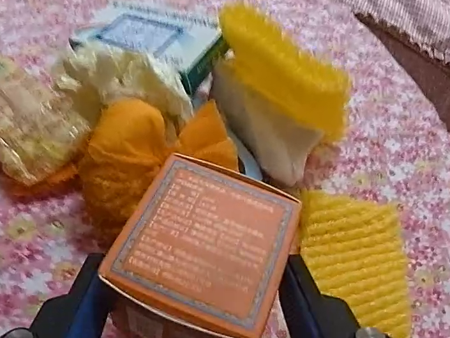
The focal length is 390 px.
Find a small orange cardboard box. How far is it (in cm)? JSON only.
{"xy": [205, 251], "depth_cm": 10.0}
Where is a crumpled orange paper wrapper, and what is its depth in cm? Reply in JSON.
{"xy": [141, 155], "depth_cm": 15.7}
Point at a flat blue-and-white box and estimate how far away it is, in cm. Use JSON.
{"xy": [147, 34], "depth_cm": 21.4}
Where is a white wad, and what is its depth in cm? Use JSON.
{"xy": [119, 76], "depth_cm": 17.4}
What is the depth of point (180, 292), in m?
0.09
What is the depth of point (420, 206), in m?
0.21
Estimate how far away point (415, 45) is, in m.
0.63
